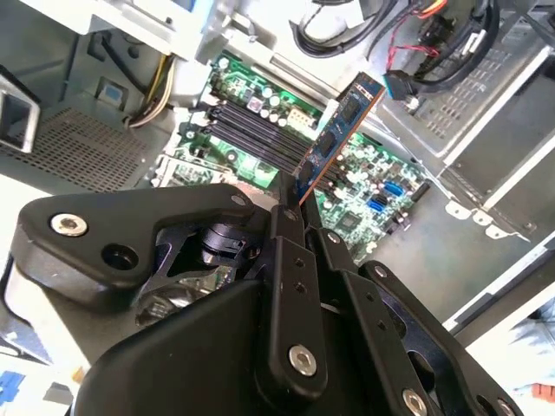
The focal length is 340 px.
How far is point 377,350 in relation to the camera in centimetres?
7.3

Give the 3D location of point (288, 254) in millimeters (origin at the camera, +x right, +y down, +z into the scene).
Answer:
(3, 13, 93)

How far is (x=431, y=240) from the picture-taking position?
1.079 feet

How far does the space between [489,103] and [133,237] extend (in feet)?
0.660

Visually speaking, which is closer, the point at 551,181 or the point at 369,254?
the point at 551,181

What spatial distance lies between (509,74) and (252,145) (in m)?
0.205

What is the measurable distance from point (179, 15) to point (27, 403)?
40.5cm

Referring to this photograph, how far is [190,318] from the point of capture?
0.068 metres

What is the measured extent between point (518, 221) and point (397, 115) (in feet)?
0.391

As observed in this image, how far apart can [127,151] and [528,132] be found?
0.330m

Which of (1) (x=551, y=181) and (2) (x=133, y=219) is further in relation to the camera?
(1) (x=551, y=181)

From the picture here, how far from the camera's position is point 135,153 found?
0.275 m

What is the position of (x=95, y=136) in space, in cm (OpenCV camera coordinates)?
(-14.0, -5.5, 26.5)

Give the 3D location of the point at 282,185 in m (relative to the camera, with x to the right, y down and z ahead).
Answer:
(0.002, -0.009, 0.146)

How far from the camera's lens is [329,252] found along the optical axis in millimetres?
114

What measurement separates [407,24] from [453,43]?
0.075 meters

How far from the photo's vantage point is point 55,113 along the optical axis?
260 millimetres

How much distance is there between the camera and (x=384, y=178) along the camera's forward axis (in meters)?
0.352

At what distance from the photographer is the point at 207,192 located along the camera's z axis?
0.349 feet

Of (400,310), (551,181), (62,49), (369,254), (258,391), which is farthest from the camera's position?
(369,254)

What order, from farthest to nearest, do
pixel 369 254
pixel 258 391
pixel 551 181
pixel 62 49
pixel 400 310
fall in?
1. pixel 369 254
2. pixel 62 49
3. pixel 551 181
4. pixel 400 310
5. pixel 258 391

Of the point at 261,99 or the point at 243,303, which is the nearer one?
the point at 243,303

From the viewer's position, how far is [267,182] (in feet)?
1.151
